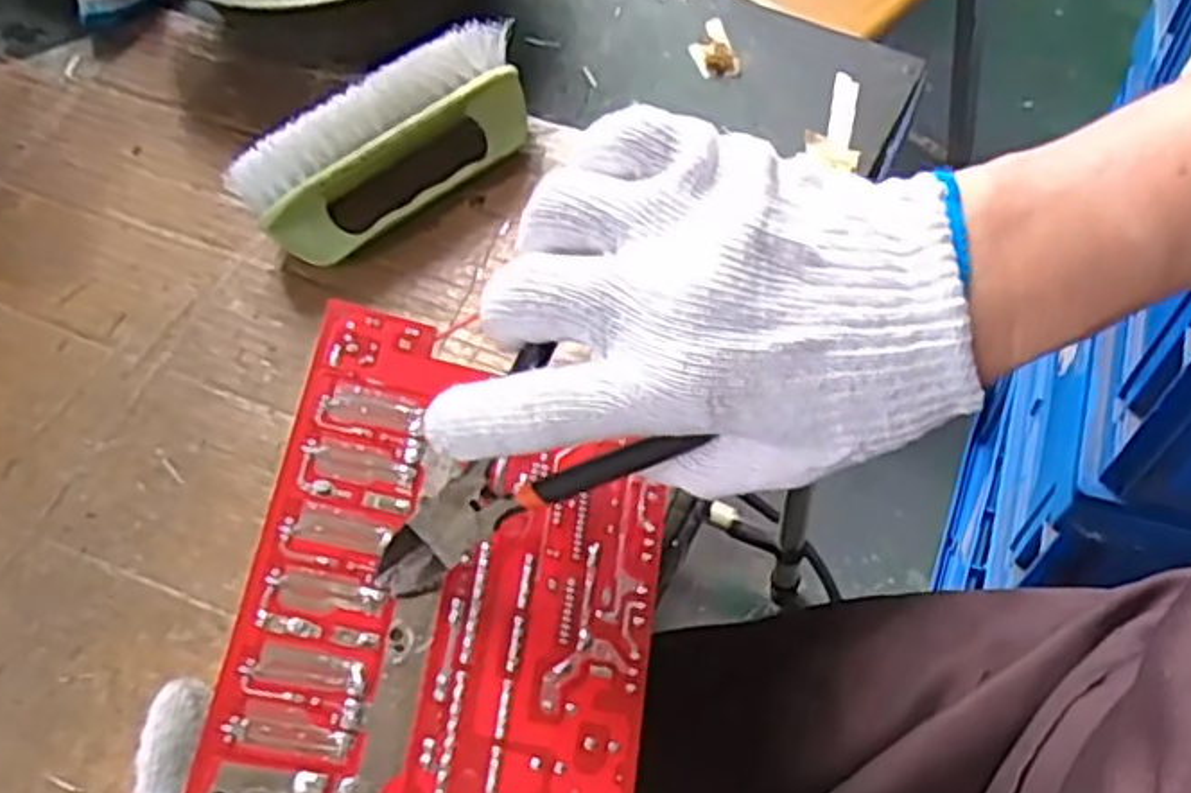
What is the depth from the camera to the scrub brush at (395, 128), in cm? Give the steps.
Edges: (233, 197), (509, 24)
Actual span parallel to the image plane ≈ 14.1 cm
Span in pixels = √((509 - 233)² + (197 - 24)²) = 326 px
Focal length ≈ 1000 px
Distance = focal length × actual span / span in pixels = 1000 × 14.1 / 326 = 43.3 cm
